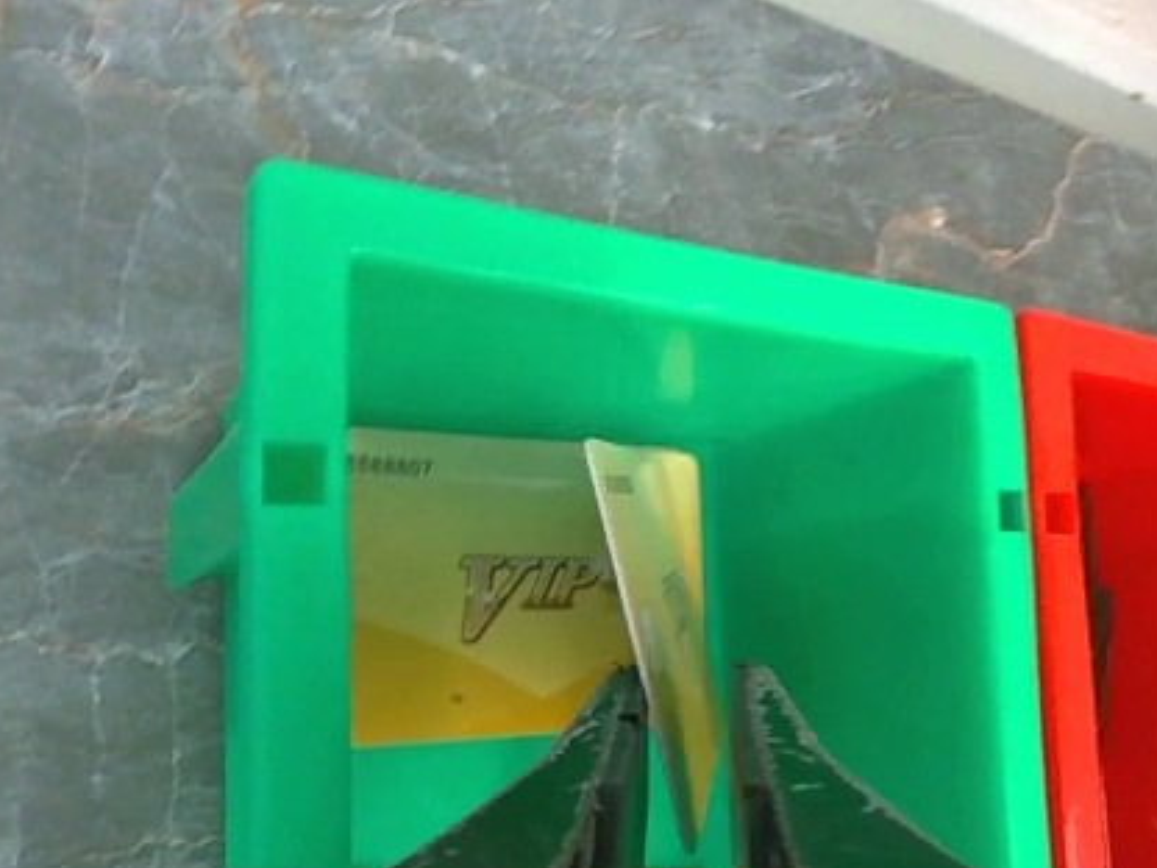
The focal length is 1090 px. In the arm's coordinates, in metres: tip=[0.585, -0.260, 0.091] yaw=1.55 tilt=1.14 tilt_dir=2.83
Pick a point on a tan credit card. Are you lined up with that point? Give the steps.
Tan credit card: pixel (490, 630)
Where the gripper would land, going straight down: (518, 716)
Error right in the image ≈ -0.006 m
Error up in the image ≈ 0.016 m
Image right, in the arm's axes = (cos(yaw), sin(yaw)) = (cos(1.55), sin(1.55)) = (0.021, 1.000)
Image up, in the arm's axes = (-sin(yaw), cos(yaw)) = (-1.000, 0.021)
Move = error right · image right + error up · image up = -0.006 · (0.021, 1.000) + 0.016 · (-1.000, 0.021) = (-0.016, -0.006) m
Goal = tip + move = (0.585, -0.260) + (-0.016, -0.006) = (0.569, -0.266) m
Length of the move = √((-0.016)² + (-0.006)²) = 0.017 m
Lined up (within 0.02 m)? 0.017 < 0.02, so yes
